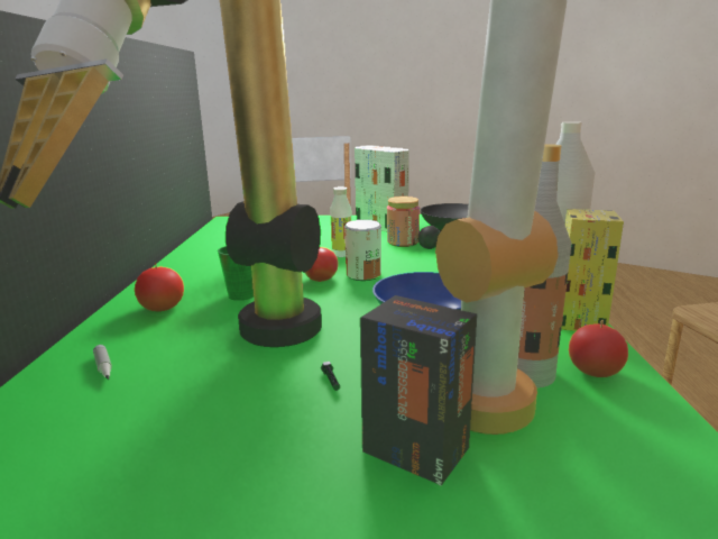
Is the ball near (427, 237) more distant from the camera than 66 cm?
Options: Yes | No
Yes
Is the bottle near (339, 220) more distant from the camera than 75 cm?
Options: No | Yes
Yes
Is the box near (591, 266) more distant from the camera than 120 cm?
Options: No | Yes
No
Is the spot at pixel (313, 506) more distant from the camera than 27 cm?
Options: No | Yes
Yes
Is the spot at pixel (407, 221) more distant from the camera than 90 cm?
Options: Yes | No
Yes
Is the spot at pixel (89, 143) more distant from the camera than 60 cm?
Options: Yes | No
Yes
